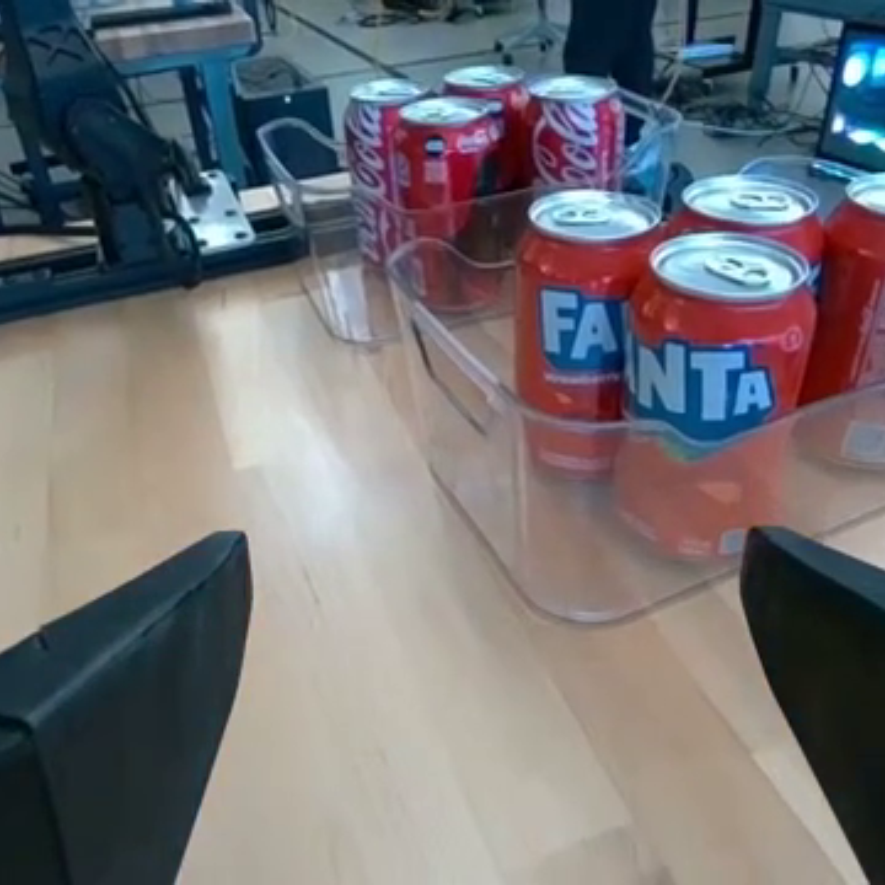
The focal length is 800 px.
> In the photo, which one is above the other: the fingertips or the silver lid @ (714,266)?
the silver lid @ (714,266)
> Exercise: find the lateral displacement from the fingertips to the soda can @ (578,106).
right by 7.9 centimeters
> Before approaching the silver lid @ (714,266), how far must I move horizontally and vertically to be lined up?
right by 9.1 centimeters and up by 1.5 centimeters
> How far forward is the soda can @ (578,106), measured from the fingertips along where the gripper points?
42.8 centimeters
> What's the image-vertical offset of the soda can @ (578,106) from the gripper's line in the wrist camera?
up by 7.7 centimeters
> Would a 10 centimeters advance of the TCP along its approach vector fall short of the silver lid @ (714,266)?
yep
